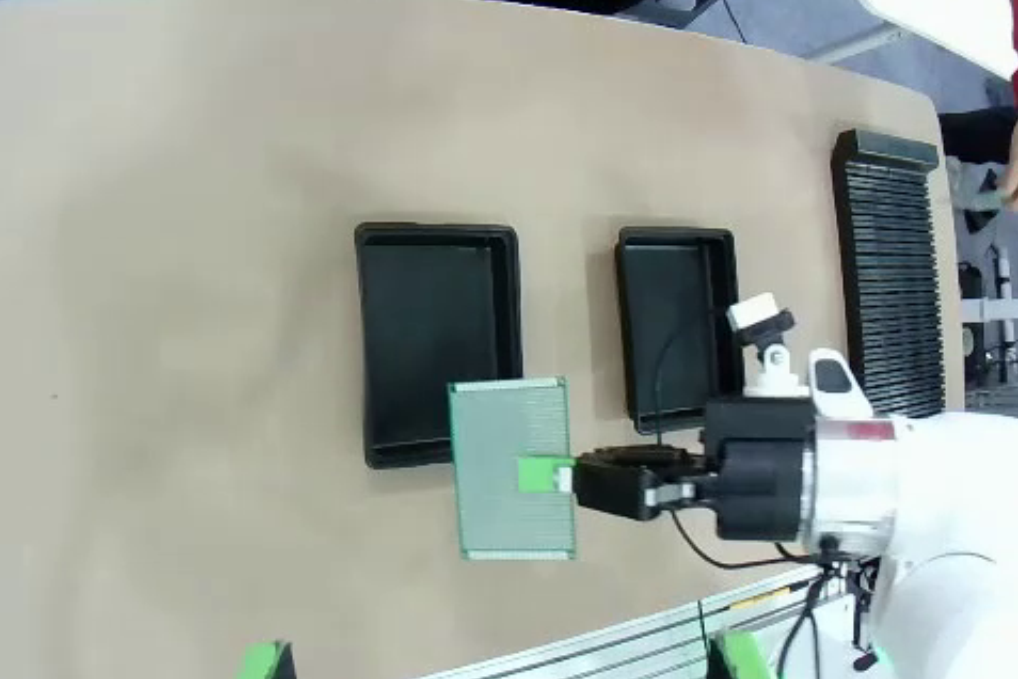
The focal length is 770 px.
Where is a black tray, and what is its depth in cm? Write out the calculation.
Pixel: (438, 285)
Edges: (435, 224), (445, 461)
Apparent size = √((445 - 435)² + (461 - 224)²) = 237 px
Physical size ≈ 19.1 cm
Distance from the camera = focal length · physical size / apparent size = 770 · 19.1 / 237 = 62.1 cm
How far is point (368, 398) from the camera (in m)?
0.58
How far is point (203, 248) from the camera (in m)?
0.55
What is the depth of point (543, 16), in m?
0.66
